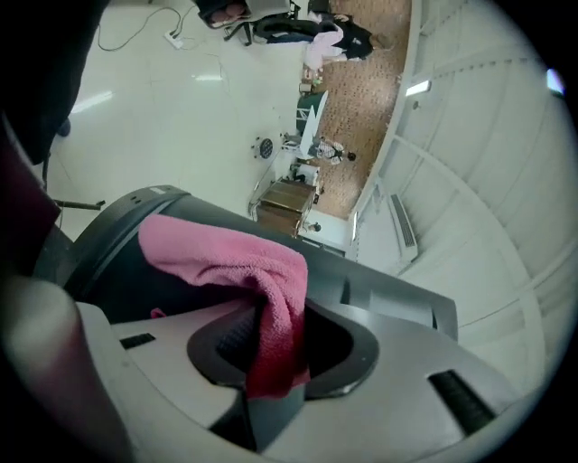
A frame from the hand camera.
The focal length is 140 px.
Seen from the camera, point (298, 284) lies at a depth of 9.1 cm.
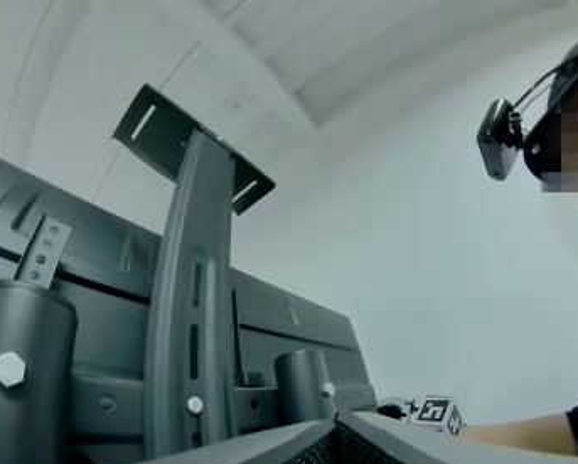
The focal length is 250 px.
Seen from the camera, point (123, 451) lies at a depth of 10.7 cm.
